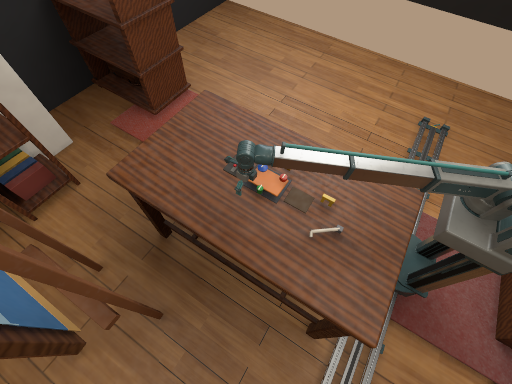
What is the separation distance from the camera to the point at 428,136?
2576 millimetres

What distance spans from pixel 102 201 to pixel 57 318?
1363 millimetres

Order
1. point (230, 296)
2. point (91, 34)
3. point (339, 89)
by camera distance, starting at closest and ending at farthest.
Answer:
1. point (230, 296)
2. point (91, 34)
3. point (339, 89)

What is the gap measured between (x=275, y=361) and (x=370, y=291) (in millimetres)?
897

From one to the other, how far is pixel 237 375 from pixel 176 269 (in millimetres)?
767

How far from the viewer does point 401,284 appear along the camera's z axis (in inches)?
62.19

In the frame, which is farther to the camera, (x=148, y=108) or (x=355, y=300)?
(x=148, y=108)

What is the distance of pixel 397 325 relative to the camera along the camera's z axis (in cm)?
168.5

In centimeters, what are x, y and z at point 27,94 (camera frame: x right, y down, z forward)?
(-169.0, -72.1, 187.5)

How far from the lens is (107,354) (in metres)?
1.530

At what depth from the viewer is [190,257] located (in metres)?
1.856

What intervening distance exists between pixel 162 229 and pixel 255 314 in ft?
2.828

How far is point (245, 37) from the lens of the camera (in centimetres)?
343.2

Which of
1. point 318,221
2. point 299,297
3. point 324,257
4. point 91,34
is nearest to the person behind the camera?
point 299,297

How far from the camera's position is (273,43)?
3.387m

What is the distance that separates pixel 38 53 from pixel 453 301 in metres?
3.882

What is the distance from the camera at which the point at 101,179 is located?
7.107 feet

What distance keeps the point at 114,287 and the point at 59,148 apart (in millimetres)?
1420

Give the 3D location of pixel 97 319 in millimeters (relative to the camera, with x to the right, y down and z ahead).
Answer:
(-687, 553, 1098)

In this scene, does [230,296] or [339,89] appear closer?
[230,296]

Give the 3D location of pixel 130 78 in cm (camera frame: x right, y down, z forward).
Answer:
(-130.6, -118.1, 263.6)

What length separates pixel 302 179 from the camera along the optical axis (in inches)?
50.66

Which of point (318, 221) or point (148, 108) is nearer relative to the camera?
point (318, 221)
